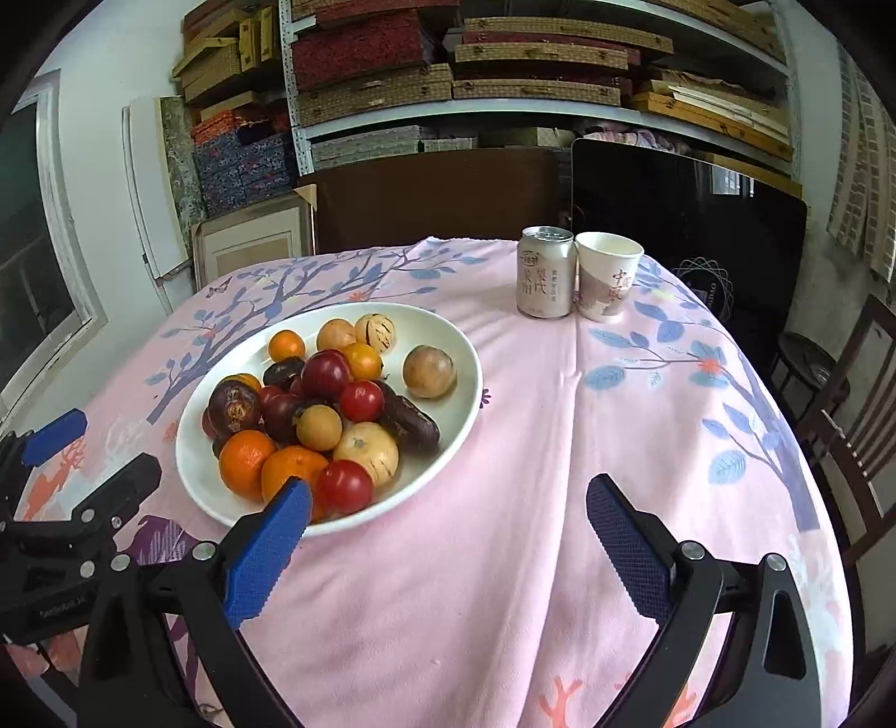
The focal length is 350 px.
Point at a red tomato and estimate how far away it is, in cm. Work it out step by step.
Position in the image: (362, 397)
Endpoints: (361, 381), (361, 421)
Span in the image = 421 - 381 = 40 px
Physical span ≈ 2.5 cm
Depth = focal length * physical span / span in the image = 350 * 2.5 / 40 = 21.9 cm
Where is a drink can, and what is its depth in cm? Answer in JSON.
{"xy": [546, 251], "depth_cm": 31.2}
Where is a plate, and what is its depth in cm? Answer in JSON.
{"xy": [418, 327], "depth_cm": 32.1}
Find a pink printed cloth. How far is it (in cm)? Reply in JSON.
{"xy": [477, 605], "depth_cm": 15.4}
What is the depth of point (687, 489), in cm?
17.7
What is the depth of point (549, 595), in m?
0.152
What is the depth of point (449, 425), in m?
0.230
